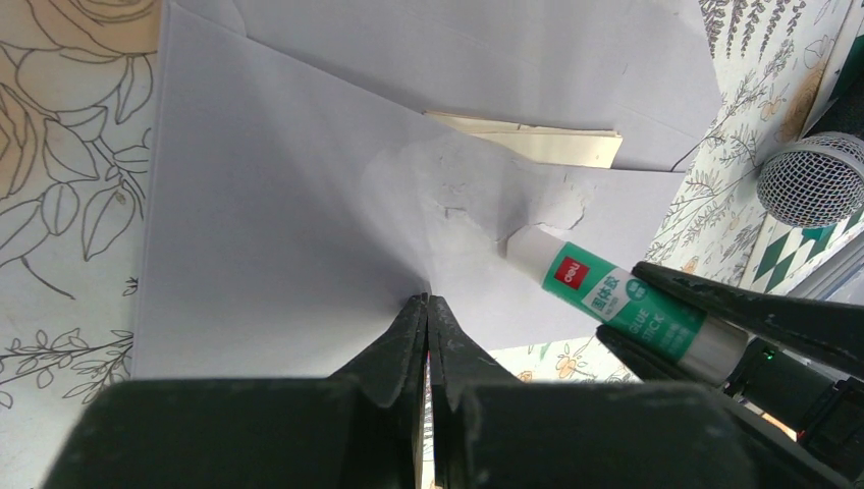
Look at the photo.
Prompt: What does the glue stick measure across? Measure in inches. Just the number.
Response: 0.7

